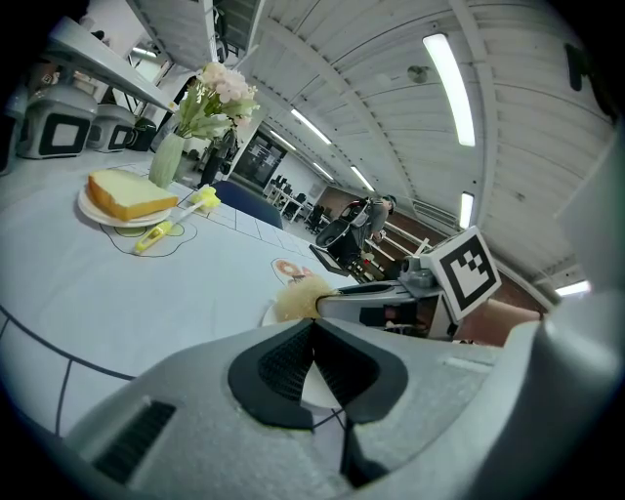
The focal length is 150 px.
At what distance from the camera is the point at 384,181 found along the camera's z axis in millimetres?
3908

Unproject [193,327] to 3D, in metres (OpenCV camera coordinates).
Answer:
(-0.106, 0.073, 0.100)

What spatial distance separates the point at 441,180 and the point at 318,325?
3.642 m

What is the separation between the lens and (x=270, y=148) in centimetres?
420.1

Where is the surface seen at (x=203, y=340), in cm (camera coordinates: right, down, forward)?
(-9.4, 8.2, 9.7)

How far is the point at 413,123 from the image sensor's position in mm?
1613

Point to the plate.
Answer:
[268, 314]

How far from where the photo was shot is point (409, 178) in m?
3.006

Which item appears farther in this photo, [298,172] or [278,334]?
[298,172]

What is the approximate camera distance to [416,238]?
3534 mm

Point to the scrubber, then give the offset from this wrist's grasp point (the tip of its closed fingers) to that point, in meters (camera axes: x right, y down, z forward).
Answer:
[298, 297], offset (-0.025, 0.011, 0.067)

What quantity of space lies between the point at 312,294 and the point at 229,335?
0.101 meters

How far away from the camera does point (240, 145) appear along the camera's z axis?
374.0 cm

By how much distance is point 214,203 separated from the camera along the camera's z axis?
30.9cm

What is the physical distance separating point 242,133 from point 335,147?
2.814m

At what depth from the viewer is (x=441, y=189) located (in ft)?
8.098

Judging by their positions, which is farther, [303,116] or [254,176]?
[254,176]

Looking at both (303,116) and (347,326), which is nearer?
(347,326)

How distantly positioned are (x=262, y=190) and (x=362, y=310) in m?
5.051
